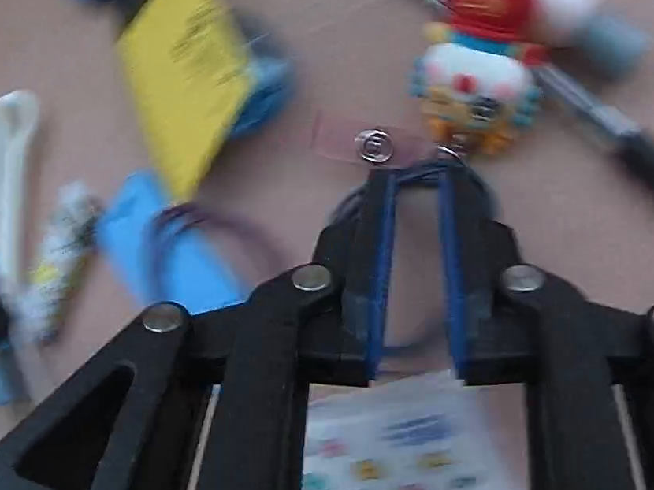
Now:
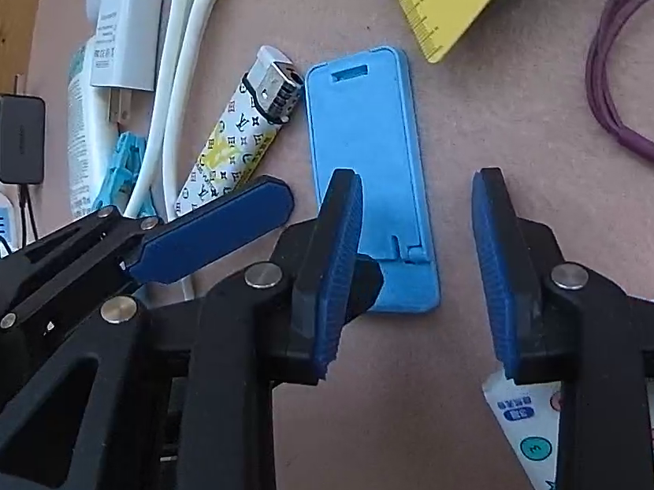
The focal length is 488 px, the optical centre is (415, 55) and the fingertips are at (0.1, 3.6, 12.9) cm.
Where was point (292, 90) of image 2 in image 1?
[97, 221]
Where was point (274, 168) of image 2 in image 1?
[90, 282]
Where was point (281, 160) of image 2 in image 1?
[97, 276]
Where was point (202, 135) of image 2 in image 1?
[36, 257]
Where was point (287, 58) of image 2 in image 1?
[92, 192]
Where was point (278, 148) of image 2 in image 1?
[91, 270]
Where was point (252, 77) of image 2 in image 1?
[69, 208]
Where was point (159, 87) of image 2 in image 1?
out of view
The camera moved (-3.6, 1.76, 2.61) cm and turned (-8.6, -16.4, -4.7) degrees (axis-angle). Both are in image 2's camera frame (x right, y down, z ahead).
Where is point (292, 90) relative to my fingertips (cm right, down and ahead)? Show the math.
In image 1: (97, 221)
Lens distortion: too large to triangulate
Estimated depth: about 14.6 cm
Right of the camera = (x - centre x) * depth / focal length = (292 - 415) * 14.6 / 488 = -3.7 cm
Down from the camera = (y - centre y) * depth / focal length = (90 - 55) * 14.6 / 488 = 1.0 cm
From the fingertips = (right, down, depth) - fingertips = (-3.7, 1.0, 14.6) - (0.1, 3.6, 12.9) = (-3.8, -2.6, 1.7) cm
Is that point where the fingertips would close? no
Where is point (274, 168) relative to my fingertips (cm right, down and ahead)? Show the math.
In image 1: (90, 282)
Lens distortion: too large to triangulate
Estimated depth: about 15.2 cm
Right of the camera: about -4.6 cm
Down from the camera: about 3.7 cm
From the fingertips = (right, down, depth) - fingertips = (-4.6, 3.7, 15.2) - (0.1, 3.6, 12.9) = (-4.7, 0.1, 2.3) cm
Is that point where the fingertips would close? no
